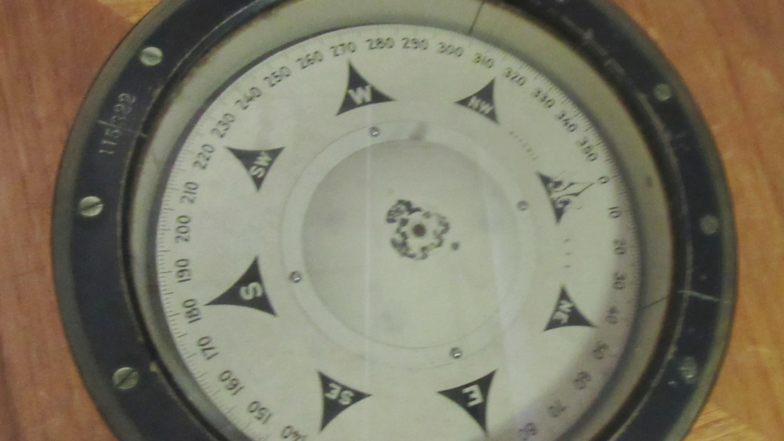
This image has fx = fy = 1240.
In this image, the depth of the inner dial circle located at column 398, row 266 is roughly 16.7 inches.
